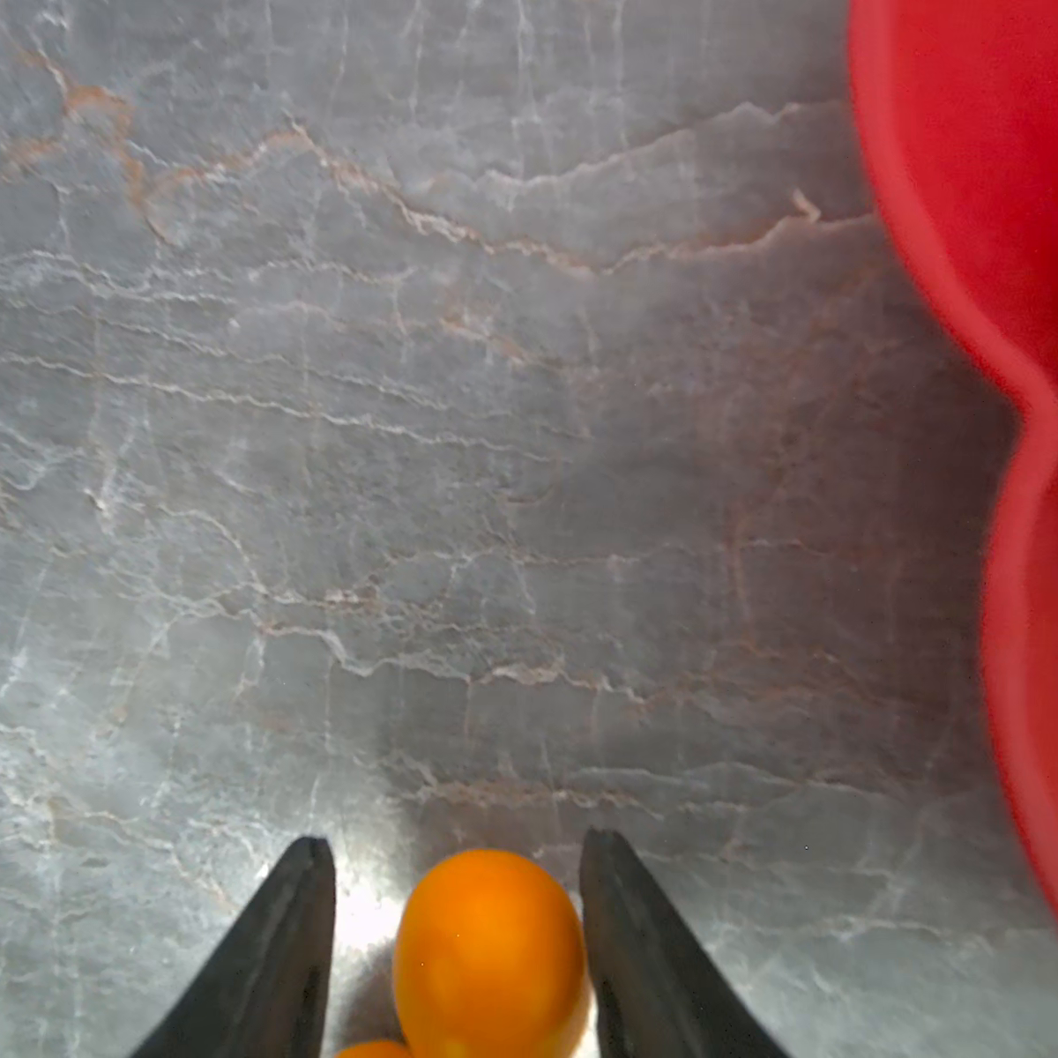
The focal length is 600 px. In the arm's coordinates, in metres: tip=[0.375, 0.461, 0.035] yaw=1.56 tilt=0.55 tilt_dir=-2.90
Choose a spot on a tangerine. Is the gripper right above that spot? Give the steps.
Tangerine: pixel (489, 944)
Where the gripper would land: (461, 861)
Offset right in the picture ≈ 0.005 m
Offset up in the picture ≈ -0.008 m
Picture right, in the arm's axes = (cos(yaw), sin(yaw)) = (cos(1.56), sin(1.56)) = (0.011, 1.000)
Picture up, in the arm's axes = (-sin(yaw), cos(yaw)) = (-1.000, 0.011)
Move = offset right × picture right + offset up × picture up = 0.005 × (0.011, 1.000) + (-0.008) × (-1.000, 0.011) = (0.008, 0.005) m
New position = tip + move = (0.375, 0.461) + (0.008, 0.005) = (0.383, 0.466) m
Length of the move = √(0.008² + 0.005²) = 0.009 m
Lined up (within 0.02 m)? 0.009 < 0.02, so yes
